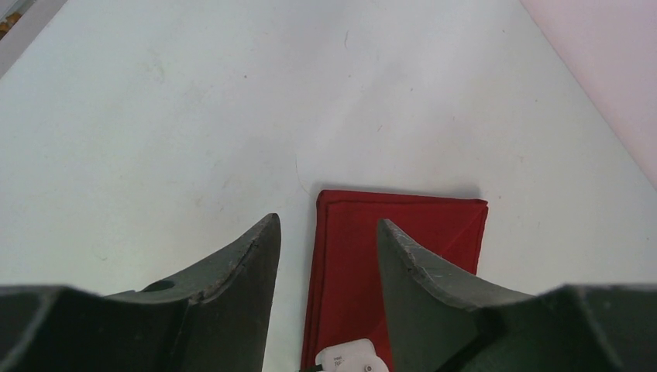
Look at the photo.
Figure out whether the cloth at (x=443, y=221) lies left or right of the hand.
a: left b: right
b
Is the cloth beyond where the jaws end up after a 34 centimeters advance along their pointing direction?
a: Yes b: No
b
